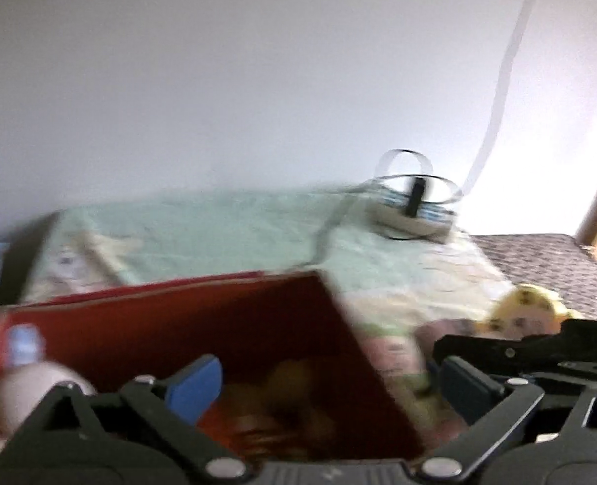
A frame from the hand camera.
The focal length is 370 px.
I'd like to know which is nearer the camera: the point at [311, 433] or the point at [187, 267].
the point at [311, 433]
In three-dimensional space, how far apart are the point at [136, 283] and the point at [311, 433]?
30.9 cm
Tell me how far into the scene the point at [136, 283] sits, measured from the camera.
46.0 cm
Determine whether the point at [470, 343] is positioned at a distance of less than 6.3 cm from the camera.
no
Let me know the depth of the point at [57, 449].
5.5 cm
